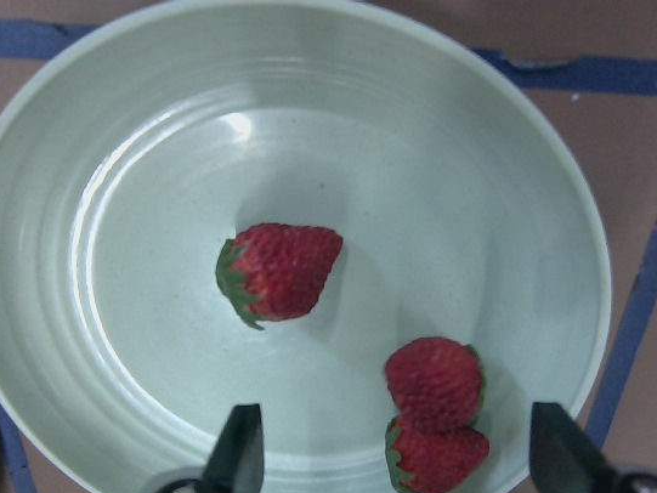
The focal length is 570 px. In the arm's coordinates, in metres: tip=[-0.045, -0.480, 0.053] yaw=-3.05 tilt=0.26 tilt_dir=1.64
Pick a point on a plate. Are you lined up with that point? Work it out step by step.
Plate: pixel (196, 122)
Spot straight below the gripper: (392, 360)
Error right in the image ~ -0.054 m
Error up in the image ~ 0.079 m
Image right, in the arm's axes = (cos(yaw), sin(yaw)) = (cos(-3.05), sin(-3.05)) = (-0.996, -0.091)
Image up, in the arm's axes = (-sin(yaw), cos(yaw)) = (0.091, -0.996)
Move = error right * image right + error up * image up = -0.054 * (-0.996, -0.091) + 0.079 * (0.091, -0.996) = (0.061, -0.074) m
Target = tip + move = (-0.045, -0.480) + (0.061, -0.074) = (0.016, -0.554) m
Length of the move = sqrt(0.061**2 + (-0.074)**2) = 0.096 m
Lined up (within 0.02 m)? 0.096 >= 0.02, so no
